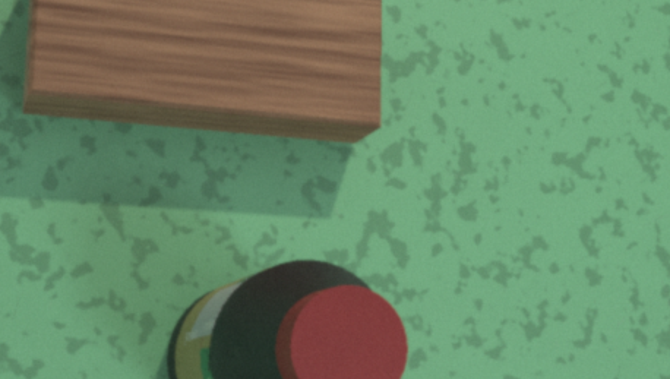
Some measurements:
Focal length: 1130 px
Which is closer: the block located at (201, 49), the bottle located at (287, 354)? the bottle
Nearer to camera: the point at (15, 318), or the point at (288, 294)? the point at (288, 294)
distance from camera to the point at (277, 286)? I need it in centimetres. roughly 29.3 centimetres
